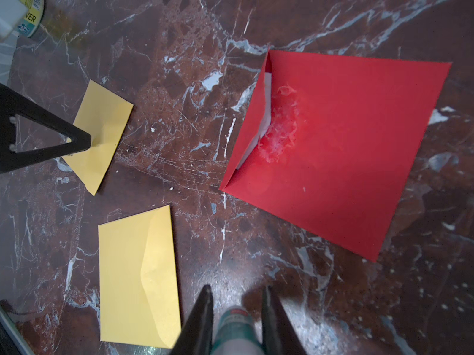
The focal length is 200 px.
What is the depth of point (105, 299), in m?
0.21
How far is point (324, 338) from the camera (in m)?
0.12
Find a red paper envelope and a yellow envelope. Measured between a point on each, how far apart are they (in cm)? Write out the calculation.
Red paper envelope: at (323, 172), depth ≈ 13.0 cm
Yellow envelope: at (103, 114), depth ≈ 25.2 cm
Gap in the image plane ≈ 23.4 cm
Depth gap = 25.2 - 13.0 = 12.2 cm
Distance = √(gap in the image plane² + depth gap²) = √(23.4² + 12.2²) = 26.4 cm
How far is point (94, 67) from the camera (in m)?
0.28
